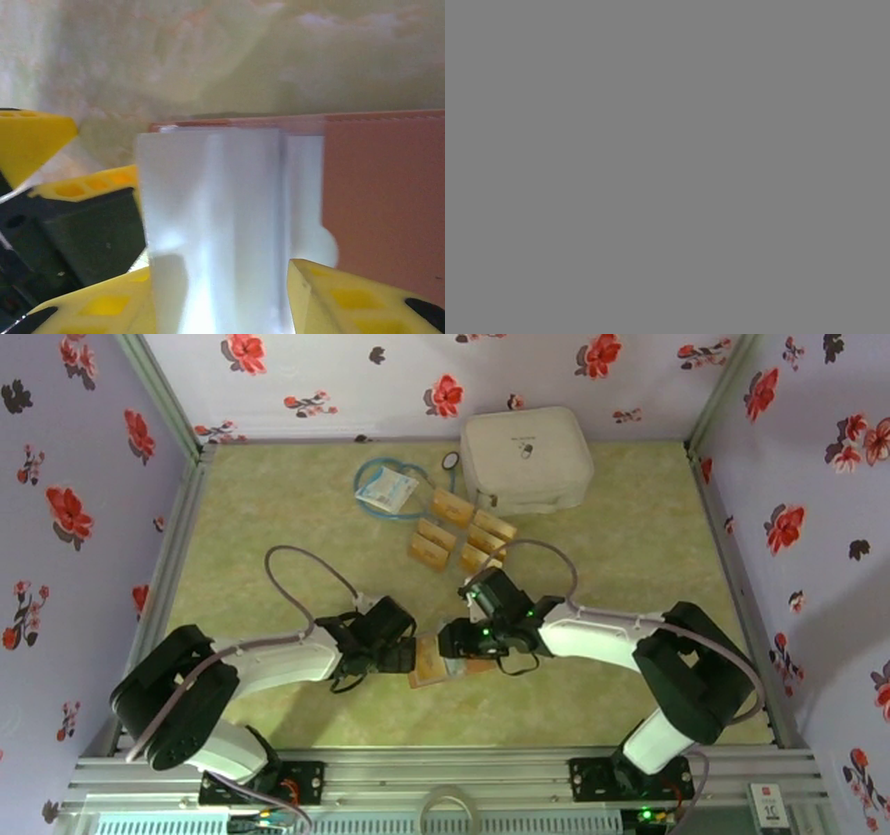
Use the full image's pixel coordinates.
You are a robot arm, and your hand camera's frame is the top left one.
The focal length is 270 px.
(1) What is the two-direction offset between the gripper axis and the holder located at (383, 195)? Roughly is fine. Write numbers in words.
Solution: two inches to the right; one inch up
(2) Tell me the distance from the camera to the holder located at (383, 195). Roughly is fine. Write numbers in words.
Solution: four inches
